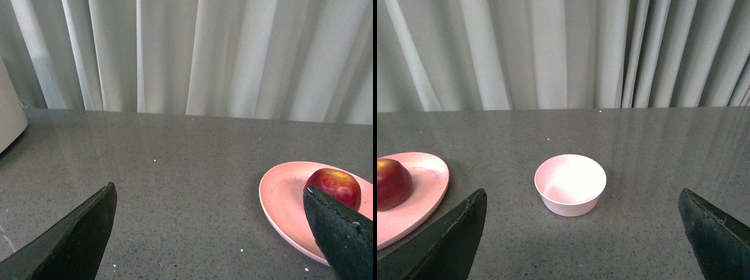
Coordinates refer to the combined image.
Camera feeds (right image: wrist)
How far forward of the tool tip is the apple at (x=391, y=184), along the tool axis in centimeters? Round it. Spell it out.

Twenty-one centimetres

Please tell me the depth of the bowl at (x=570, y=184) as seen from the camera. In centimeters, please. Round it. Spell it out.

Forty-four centimetres

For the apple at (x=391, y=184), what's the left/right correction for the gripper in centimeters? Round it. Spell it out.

Left: twenty-nine centimetres

